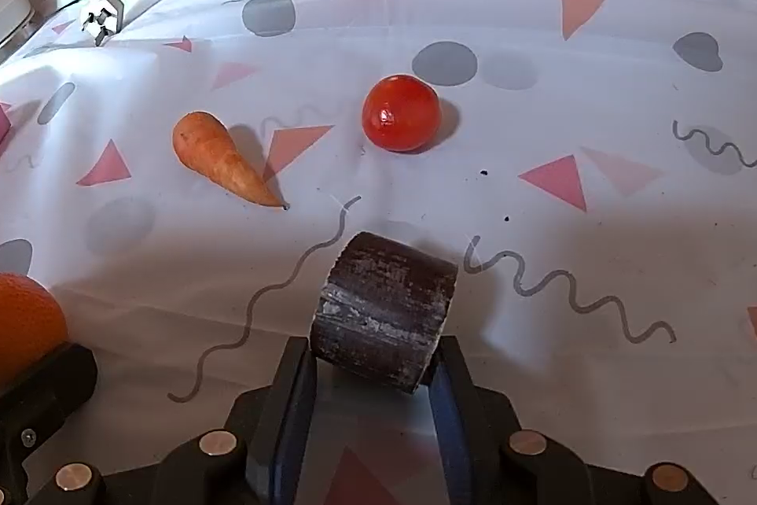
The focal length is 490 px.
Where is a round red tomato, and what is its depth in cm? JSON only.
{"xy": [401, 107], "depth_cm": 16.9}
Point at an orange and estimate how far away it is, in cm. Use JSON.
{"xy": [12, 320], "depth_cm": 10.8}
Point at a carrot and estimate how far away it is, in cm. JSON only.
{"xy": [204, 146], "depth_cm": 17.0}
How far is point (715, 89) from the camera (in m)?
0.187
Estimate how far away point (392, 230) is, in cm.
15.5
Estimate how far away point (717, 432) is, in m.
0.095
